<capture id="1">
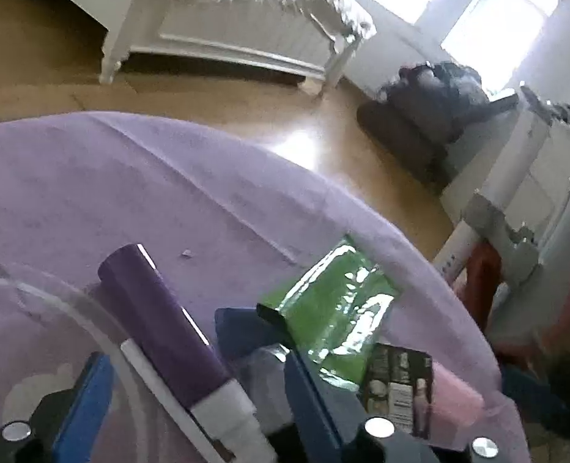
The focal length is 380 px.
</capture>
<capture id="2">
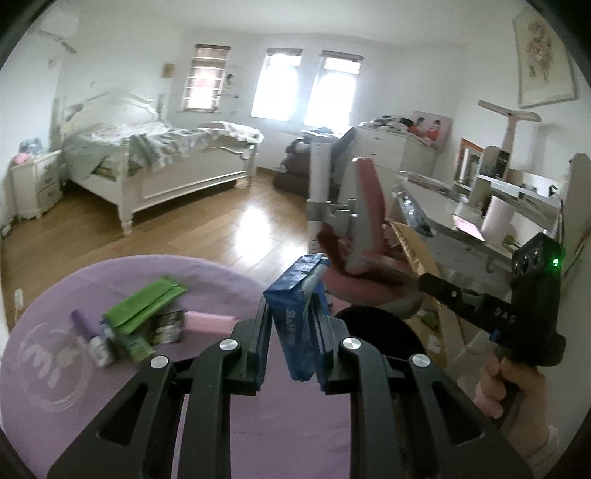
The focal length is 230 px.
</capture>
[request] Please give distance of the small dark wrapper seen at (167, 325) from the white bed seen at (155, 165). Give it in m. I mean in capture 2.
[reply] 1.50
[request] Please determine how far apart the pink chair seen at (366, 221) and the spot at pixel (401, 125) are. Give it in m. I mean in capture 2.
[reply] 2.13
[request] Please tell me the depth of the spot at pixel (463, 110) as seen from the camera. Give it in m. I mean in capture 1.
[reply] 2.52
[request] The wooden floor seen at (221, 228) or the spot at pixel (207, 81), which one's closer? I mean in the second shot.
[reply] wooden floor seen at (221, 228)
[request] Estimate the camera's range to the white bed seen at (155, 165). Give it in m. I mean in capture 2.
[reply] 1.34
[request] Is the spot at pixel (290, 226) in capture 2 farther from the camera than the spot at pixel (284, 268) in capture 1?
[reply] yes
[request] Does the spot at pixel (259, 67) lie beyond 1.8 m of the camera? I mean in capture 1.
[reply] yes
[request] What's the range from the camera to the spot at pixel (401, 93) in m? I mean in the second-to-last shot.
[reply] 2.68
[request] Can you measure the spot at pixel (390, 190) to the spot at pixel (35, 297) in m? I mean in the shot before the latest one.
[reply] 2.26
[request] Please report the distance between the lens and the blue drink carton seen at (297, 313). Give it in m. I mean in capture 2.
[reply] 0.10
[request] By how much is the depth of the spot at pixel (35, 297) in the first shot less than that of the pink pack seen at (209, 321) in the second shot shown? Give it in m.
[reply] 0.17
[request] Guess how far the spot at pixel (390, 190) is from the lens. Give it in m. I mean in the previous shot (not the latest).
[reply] 2.23
